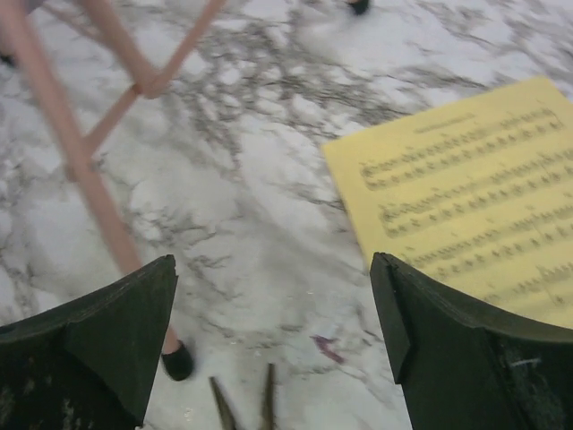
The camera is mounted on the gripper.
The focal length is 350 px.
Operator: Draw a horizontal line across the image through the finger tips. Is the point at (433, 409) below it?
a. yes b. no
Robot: a.
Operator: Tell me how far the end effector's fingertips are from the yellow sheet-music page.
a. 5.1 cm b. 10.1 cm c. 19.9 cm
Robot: c.
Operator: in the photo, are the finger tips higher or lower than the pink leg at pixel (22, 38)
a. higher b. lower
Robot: b.
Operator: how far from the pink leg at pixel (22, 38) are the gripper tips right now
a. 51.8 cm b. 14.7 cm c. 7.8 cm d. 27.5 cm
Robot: b.
